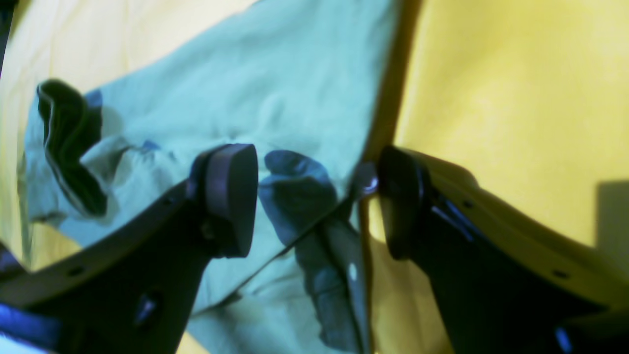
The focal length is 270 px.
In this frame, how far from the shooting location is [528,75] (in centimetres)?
8.7

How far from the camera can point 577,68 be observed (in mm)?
80

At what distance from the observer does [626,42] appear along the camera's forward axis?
0.242 ft

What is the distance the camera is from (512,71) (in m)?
0.090

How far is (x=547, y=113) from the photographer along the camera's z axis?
8.5 centimetres

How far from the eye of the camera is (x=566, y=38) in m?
0.081

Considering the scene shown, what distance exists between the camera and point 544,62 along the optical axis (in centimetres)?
8.5

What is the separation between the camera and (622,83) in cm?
7.5

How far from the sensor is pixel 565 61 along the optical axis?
8.2cm
